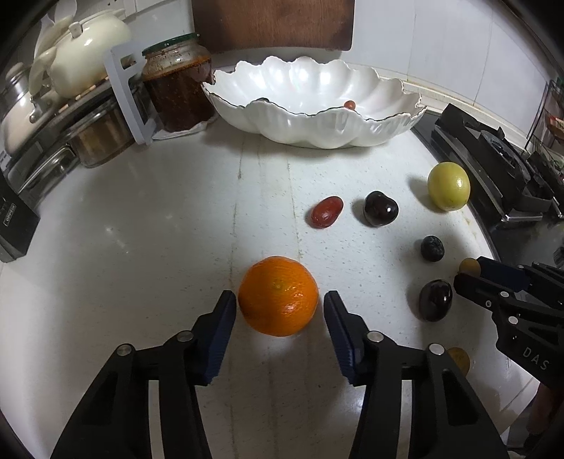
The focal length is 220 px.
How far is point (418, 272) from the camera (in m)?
0.14
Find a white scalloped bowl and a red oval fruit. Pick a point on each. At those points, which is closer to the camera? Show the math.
White scalloped bowl: at (288, 102), depth: about 29.0 cm
Red oval fruit: at (326, 212), depth: about 15.8 cm
Depths: 15.8 < 29.0
Closer: red oval fruit
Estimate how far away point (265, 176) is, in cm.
20.3
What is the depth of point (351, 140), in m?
0.18
